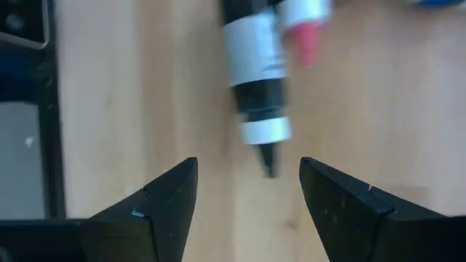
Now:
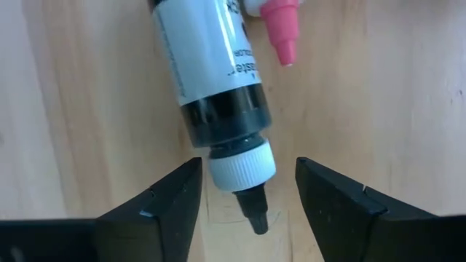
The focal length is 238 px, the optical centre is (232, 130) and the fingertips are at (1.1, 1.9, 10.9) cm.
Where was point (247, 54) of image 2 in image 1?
[276, 59]
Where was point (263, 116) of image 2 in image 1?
[282, 98]
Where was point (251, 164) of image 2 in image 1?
[271, 127]
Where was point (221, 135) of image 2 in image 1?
[255, 106]
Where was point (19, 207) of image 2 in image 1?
[112, 155]
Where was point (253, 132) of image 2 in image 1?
[274, 107]
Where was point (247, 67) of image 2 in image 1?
[276, 67]
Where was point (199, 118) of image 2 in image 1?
[242, 94]
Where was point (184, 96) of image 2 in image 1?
[237, 82]
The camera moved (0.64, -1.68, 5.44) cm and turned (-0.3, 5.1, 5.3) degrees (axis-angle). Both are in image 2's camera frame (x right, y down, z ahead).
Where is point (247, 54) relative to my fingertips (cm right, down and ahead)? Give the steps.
Match in image 1: (276, 59)
Lens distortion: small
With the camera's turn undone = (276, 59) rotated by (0.3, -5.1, -5.3) degrees = (248, 56)
Parallax in y = 56 − 54 = 2 px, too small to triangulate
Estimated depth ≈ 9.1 cm
Right of the camera = (x − centre x) × depth / focal length = (247 − 232) × 9.1 / 238 = 0.6 cm
Down from the camera = (y − centre y) × depth / focal length = (54 − 130) × 9.1 / 238 = -2.9 cm
From the fingertips = (right, down, depth) − fingertips = (0.6, -2.9, 9.1) − (1.1, 1.9, 10.9) = (-0.5, -4.8, -1.8) cm
Would closing now pinch that exact spot? no
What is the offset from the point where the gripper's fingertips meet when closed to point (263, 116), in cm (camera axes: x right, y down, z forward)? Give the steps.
Match in image 1: (282, 98)
Lens distortion: small
With the camera's turn undone = (282, 98) rotated by (0.3, -5.1, -5.3) degrees = (257, 94)
Parallax in y = 94 − 116 = -22 px
Pixels from centre = 94 − 130 = -36 px
Depth = (focal length × move down − pixels from centre × move ahead) / parallax = (238 × (-1.68) − (-36) × 5.44) / (-22) = (-399.84 − (-195.84)) / (-22) = -204 / (-22) = 9.3 cm
Right of the camera = (x − centre x) × depth / focal length = (263 − 232) × 9.3 / 238 = 1.2 cm
Down from the camera = (y − centre y) × depth / focal length = (116 − 130) × 9.3 / 238 = -0.5 cm
From the fingertips = (right, down, depth) − fingertips = (1.2, -0.5, 9.3) − (1.1, 1.9, 10.9) = (0.1, -2.4, -1.6) cm
Would closing now pinch that exact spot? no
